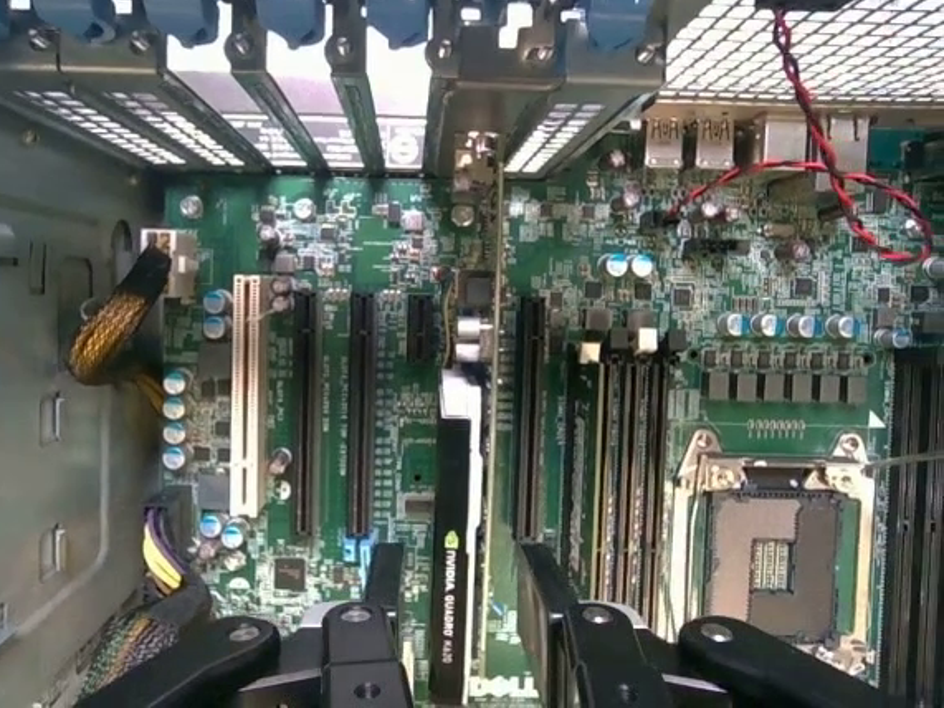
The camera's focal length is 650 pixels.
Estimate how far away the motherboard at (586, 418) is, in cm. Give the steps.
Physical size: about 28.1 cm
Edges: (162, 448), (912, 396)
Apparent size = sqrt((912 - 162)^2 + (448 - 396)^2) = 752 px
Depth = focal length * physical size / apparent size = 650 * 28.1 / 752 = 24.3 cm
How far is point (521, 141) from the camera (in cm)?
17.8
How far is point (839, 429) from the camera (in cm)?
24.4
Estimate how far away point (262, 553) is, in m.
0.244
